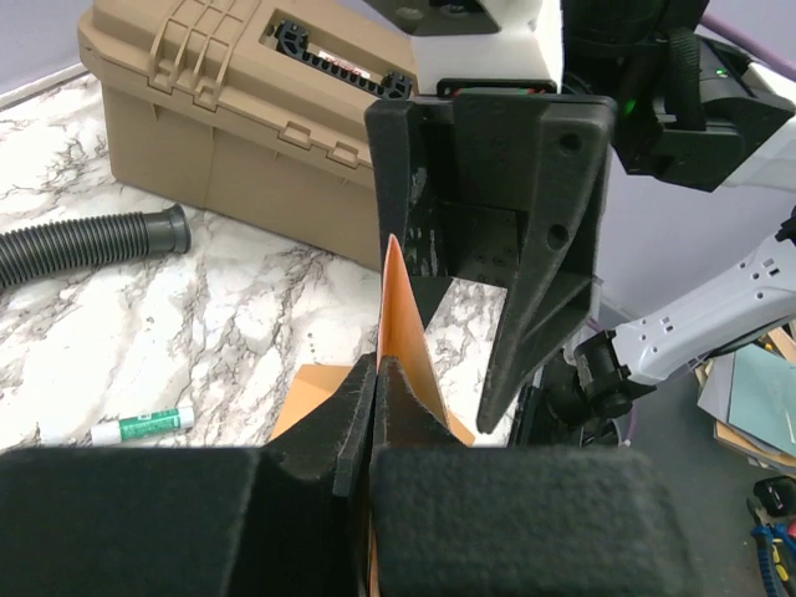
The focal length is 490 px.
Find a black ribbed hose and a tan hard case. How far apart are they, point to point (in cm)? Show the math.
Black ribbed hose: pixel (37, 251), depth ≈ 44.5 cm
Tan hard case: pixel (228, 127), depth ≈ 46.2 cm
Difference across the image ≈ 20.9 cm
Depth difference = 46.2 − 44.5 = 1.7 cm
Total distance = √(difference across the image² + depth difference²) = √(20.9² + 1.7²) = 21.0 cm
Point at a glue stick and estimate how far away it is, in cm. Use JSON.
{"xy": [126, 429], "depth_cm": 41.4}
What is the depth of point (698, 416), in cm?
78.2
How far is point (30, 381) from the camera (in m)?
0.419
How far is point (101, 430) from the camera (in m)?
0.406
